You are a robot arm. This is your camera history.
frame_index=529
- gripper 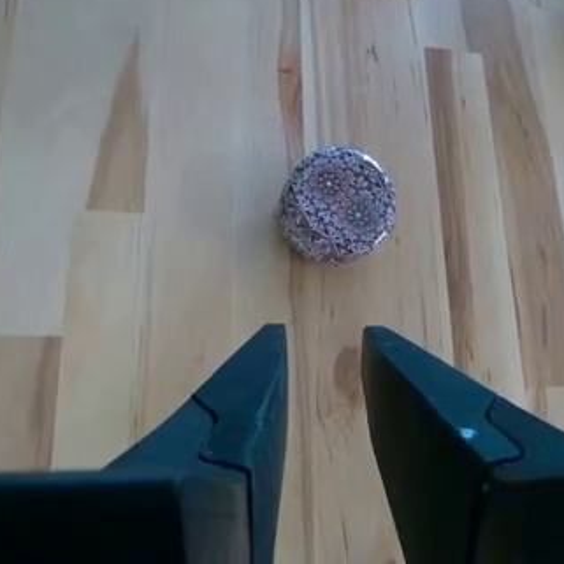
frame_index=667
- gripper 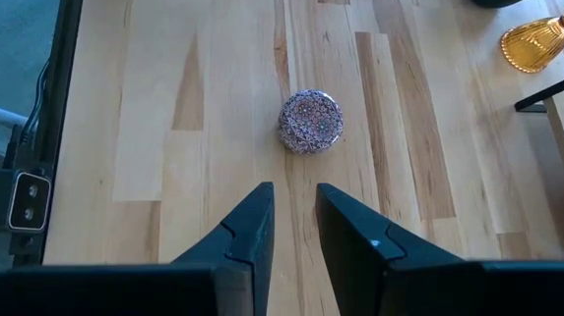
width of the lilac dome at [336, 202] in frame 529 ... 2.5 inches
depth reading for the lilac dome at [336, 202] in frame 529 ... 12.0 inches
